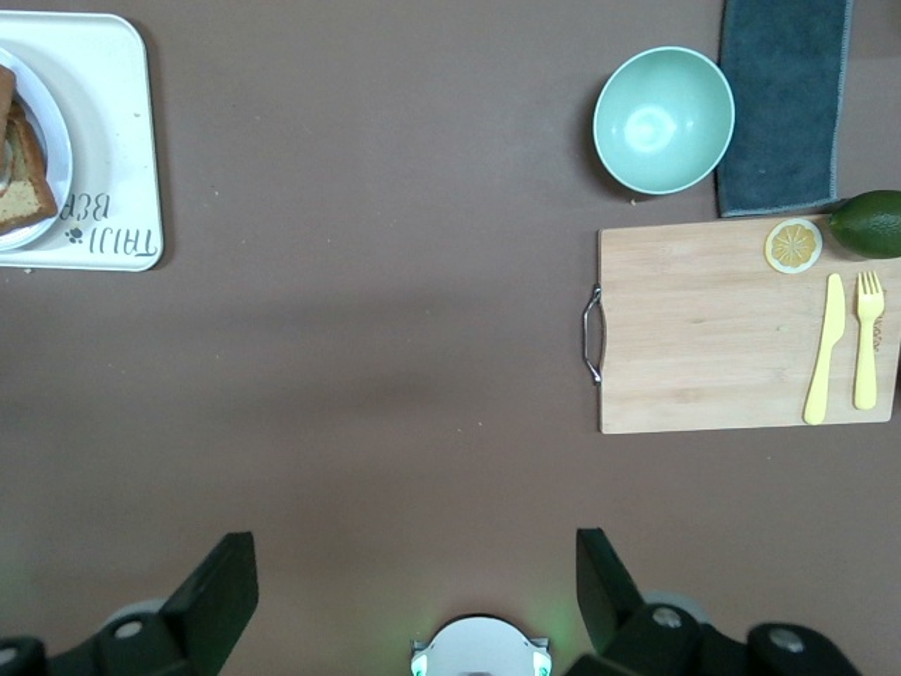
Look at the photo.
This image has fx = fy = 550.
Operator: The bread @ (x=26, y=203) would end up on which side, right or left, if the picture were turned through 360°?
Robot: Left
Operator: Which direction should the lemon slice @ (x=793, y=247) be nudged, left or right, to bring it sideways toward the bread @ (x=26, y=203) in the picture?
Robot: Left
